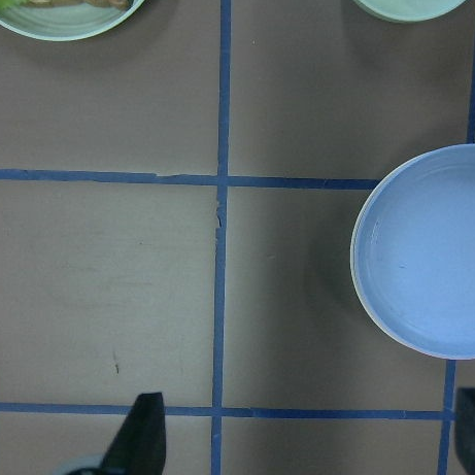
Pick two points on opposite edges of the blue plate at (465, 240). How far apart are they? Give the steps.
Physical size: about 20.8 cm
Opposite edges: (464, 144), (464, 358)
Size in the image = 358 - 144 = 214 px
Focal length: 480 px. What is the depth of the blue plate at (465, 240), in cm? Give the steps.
Distance from the camera = focal length * physical size / size in the image = 480 * 20.8 / 214 = 46.7 cm
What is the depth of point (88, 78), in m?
0.455
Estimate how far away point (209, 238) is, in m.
0.476
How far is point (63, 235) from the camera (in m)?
0.473
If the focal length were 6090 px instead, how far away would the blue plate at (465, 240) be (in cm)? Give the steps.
Distance from the camera = focal length * physical size / size in the image = 6090 * 20.8 / 214 = 591.9 cm
